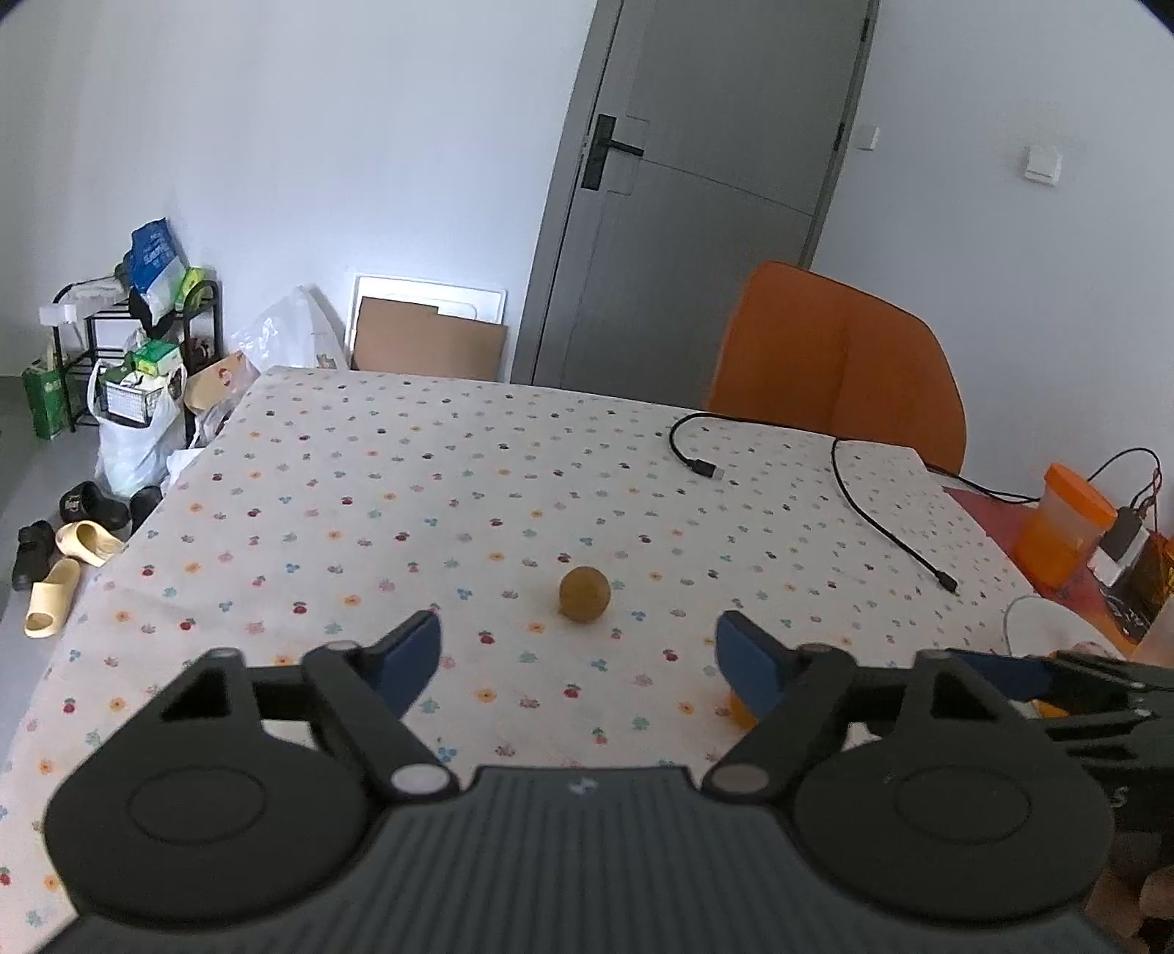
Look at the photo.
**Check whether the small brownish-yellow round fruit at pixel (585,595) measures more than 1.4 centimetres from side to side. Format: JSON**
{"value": true}

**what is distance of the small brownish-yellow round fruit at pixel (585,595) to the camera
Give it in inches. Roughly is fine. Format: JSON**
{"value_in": 10}

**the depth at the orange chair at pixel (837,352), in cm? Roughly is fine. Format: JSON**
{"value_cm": 72}

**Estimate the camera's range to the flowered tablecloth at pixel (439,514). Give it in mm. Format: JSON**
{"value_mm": 300}

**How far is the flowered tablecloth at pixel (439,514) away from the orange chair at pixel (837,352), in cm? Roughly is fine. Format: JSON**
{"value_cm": 65}

